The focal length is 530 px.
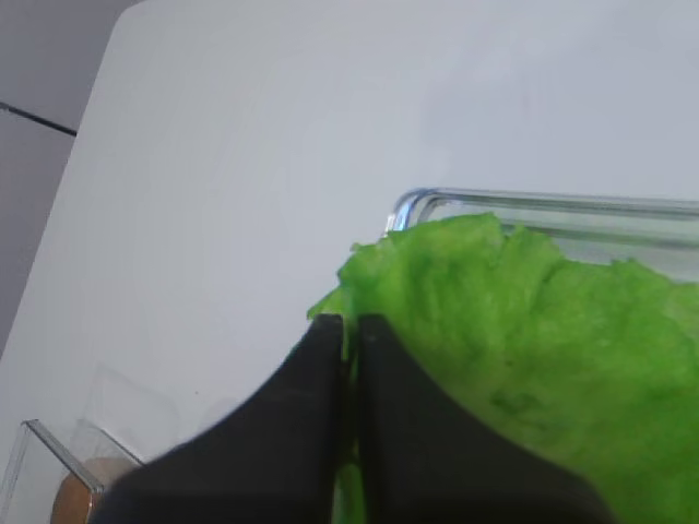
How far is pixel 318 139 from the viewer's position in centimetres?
32.1

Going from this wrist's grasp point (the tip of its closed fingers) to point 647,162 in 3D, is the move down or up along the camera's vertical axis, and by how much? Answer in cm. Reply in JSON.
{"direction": "up", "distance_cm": 5.4}

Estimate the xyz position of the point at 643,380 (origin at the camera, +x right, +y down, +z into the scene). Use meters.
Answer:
(0.074, 0.034, 0.136)

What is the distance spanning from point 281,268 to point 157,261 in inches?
6.00

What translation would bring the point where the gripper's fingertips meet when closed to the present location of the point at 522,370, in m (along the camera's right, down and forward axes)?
(0.047, 0.009, 0.023)

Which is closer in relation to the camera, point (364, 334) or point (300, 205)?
point (364, 334)

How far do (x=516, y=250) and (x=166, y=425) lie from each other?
28.4 centimetres

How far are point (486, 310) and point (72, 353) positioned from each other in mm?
445

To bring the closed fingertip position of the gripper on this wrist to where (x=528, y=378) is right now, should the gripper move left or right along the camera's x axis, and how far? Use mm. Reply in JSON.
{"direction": "right", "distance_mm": 48}

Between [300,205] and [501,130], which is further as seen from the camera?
[300,205]

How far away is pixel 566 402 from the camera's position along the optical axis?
0.141 meters

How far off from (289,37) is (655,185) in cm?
27.0

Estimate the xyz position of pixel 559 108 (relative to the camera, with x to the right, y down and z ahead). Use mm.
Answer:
(84, -56, 217)

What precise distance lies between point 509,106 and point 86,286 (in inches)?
16.65

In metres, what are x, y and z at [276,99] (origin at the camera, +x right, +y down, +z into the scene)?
(-0.052, -0.099, 0.363)

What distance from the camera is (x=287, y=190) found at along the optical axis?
0.329 metres

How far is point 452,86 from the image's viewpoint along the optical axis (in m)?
0.259

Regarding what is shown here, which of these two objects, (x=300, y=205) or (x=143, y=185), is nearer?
(x=300, y=205)

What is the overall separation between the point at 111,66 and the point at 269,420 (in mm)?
650

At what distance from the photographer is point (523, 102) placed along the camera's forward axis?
0.230m

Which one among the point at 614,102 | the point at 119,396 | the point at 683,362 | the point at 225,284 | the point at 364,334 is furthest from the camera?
the point at 119,396

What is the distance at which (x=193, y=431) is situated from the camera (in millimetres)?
328

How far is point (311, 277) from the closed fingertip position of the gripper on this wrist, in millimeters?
171

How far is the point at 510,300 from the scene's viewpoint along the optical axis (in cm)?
15.0

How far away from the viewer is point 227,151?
391 millimetres

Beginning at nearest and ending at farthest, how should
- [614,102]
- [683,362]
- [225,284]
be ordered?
[683,362] → [614,102] → [225,284]

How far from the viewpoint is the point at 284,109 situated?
35.4cm
